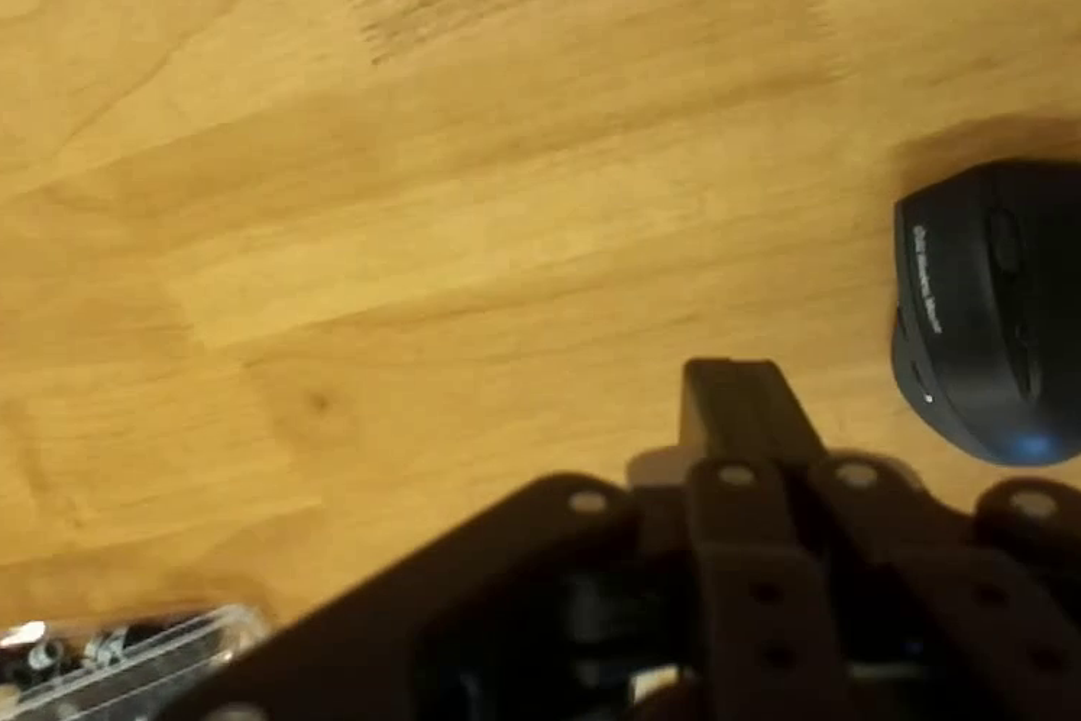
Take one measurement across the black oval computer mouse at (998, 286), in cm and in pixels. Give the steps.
Real size ≈ 8.8 cm
Edges: (961, 173), (1057, 462)
Size in the image = √((1057 - 961)² + (462 - 173)²) = 305 px
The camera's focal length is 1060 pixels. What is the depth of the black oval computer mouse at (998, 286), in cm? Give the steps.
Depth = focal length × real size / size in the image = 1060 × 8.8 / 305 = 30.6 cm
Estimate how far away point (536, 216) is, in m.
0.346
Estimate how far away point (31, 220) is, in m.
0.390
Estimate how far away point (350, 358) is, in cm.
38.8
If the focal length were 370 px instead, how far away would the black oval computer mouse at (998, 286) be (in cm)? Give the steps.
Depth = focal length × real size / size in the image = 370 × 8.8 / 305 = 10.7 cm
